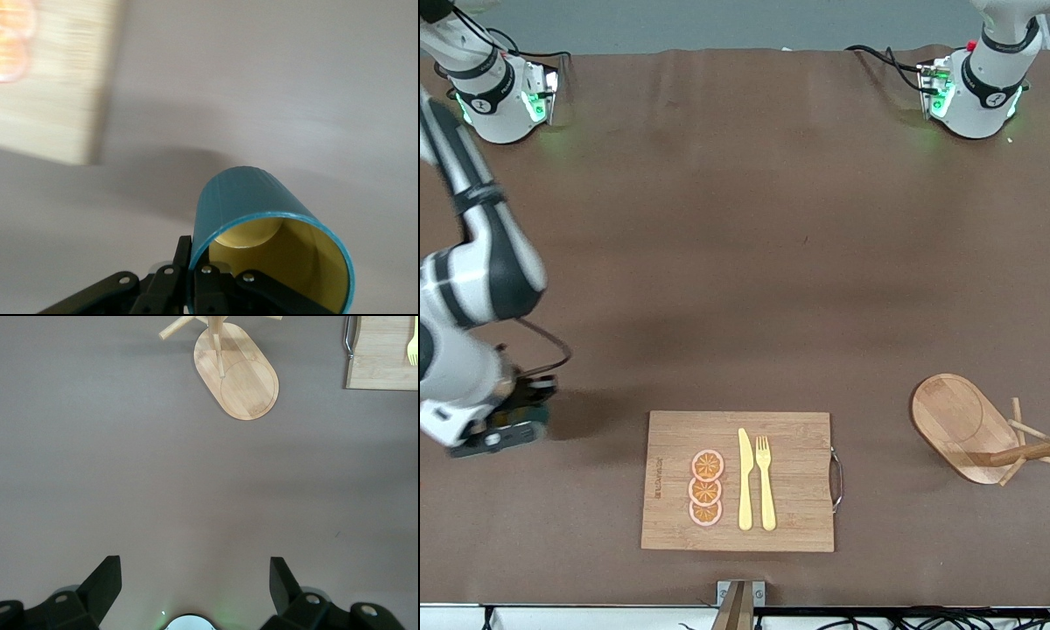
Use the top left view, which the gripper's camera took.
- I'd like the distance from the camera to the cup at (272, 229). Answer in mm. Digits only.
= 212
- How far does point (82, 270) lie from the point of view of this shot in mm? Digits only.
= 321
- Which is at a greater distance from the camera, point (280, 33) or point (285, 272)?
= point (280, 33)
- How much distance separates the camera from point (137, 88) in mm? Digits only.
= 285
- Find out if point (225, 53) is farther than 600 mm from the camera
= Nope.
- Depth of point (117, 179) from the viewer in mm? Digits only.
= 301
